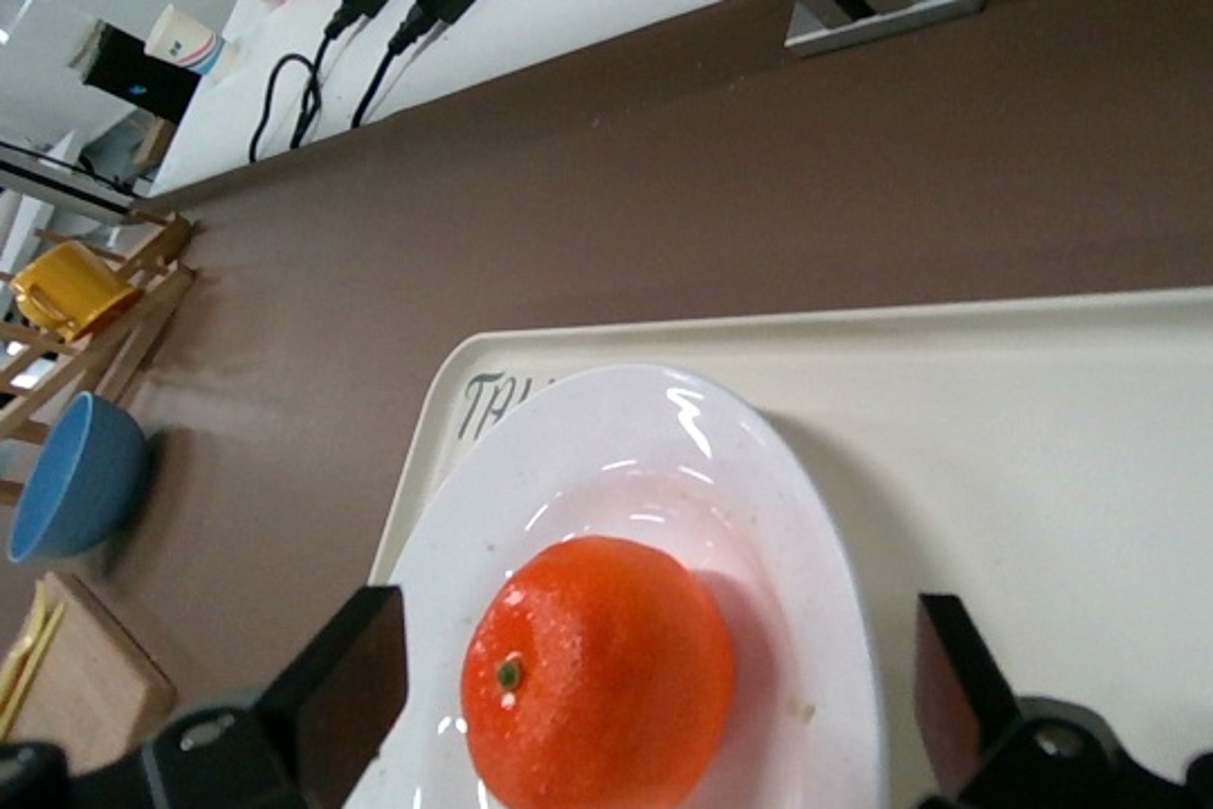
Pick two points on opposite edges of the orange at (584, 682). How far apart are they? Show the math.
True span ~ 6.9 cm
Opposite edges: (468, 654), (723, 717)
Apparent span = sqrt((723 - 468)**2 + (717 - 654)**2) = 263 px
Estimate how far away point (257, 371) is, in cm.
61.1
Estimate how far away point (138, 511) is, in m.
0.671
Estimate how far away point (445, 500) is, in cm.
33.5
